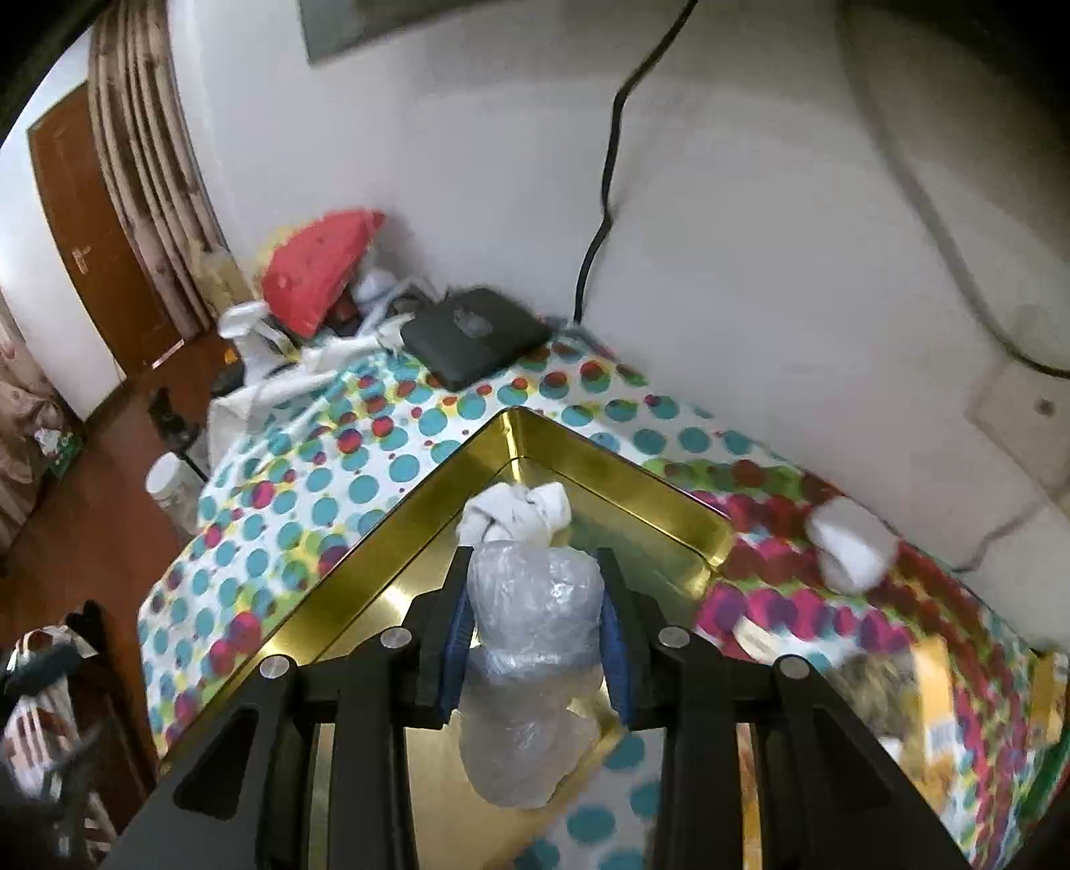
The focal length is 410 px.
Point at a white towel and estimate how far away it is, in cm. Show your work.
Location: (507, 512)
Edges: (462, 514), (570, 514)
Apparent span = 570 − 462 = 108 px
Physical span ≈ 5.9 cm
Depth = focal length × physical span ÷ apparent span = 410 × 5.9 ÷ 108 = 22.4 cm
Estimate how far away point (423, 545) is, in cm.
23.8
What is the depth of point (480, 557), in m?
0.11
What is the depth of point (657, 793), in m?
0.15
